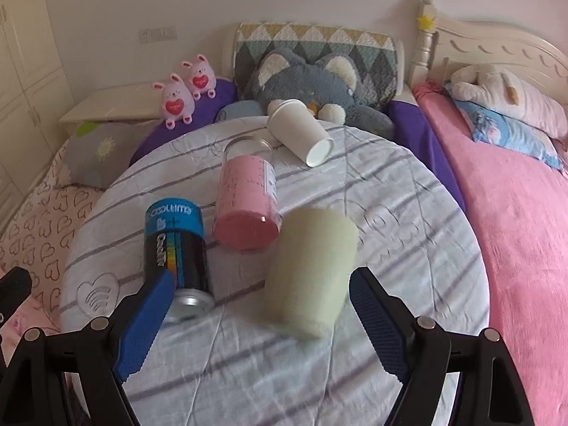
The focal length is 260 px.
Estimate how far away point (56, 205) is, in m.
0.950
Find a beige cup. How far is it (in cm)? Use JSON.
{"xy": [313, 264], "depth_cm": 20.3}
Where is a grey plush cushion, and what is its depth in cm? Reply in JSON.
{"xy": [99, 151], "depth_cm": 97.1}
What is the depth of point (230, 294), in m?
0.251
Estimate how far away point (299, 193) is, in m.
0.341
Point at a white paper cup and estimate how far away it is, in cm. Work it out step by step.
Location: (290, 124)
Edges: (276, 107), (327, 158)
Span in pixels = sqrt((327 - 276)**2 + (158 - 107)**2) = 72 px
Real span ~ 10.7 cm
Distance = focal length * real span / span in pixels = 260 * 10.7 / 72 = 38.6 cm
